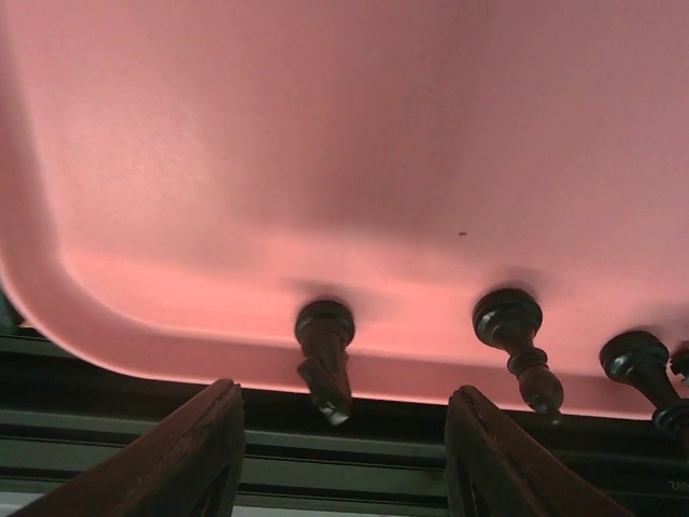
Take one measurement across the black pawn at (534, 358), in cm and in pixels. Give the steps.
Physical size: about 3.3 cm
Opposite edges: (488, 294), (563, 397)
Size in pixels = sqrt((563 - 488)^2 + (397 - 294)^2) = 127 px
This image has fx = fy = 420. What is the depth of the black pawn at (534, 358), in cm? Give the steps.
Distance = focal length * physical size / size in pixels = 420 * 3.3 / 127 = 10.9 cm
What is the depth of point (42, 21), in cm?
8.2
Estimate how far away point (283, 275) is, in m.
0.117
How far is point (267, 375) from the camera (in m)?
0.126
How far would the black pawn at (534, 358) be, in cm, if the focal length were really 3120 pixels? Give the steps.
Distance = focal length * physical size / size in pixels = 3120 * 3.3 / 127 = 81.1 cm
